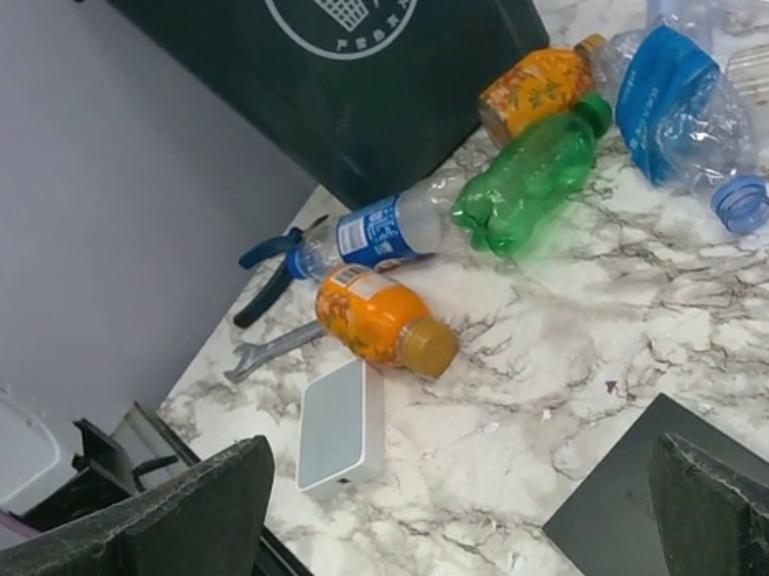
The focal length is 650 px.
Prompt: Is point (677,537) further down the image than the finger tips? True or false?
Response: true

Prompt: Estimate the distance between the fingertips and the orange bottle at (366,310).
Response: 13.7 in

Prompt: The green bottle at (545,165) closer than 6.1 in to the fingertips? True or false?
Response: false

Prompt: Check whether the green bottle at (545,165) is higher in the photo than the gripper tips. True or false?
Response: true

